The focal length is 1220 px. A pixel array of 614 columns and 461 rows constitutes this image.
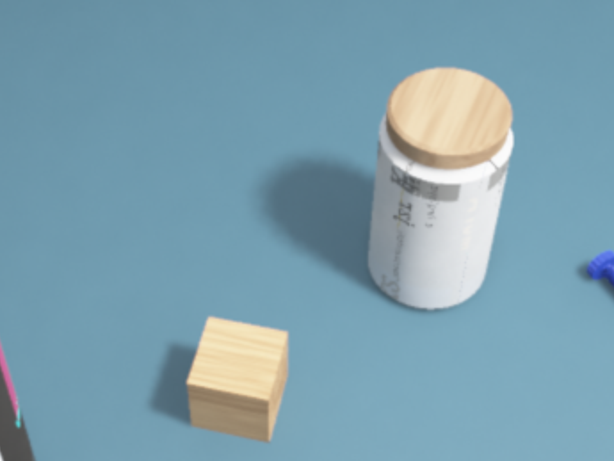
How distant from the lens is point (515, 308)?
732mm

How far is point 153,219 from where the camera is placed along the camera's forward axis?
0.772 m

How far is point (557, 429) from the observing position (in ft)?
2.233

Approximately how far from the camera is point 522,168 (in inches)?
31.68

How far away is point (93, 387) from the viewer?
0.691m

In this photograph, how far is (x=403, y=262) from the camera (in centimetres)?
69.9
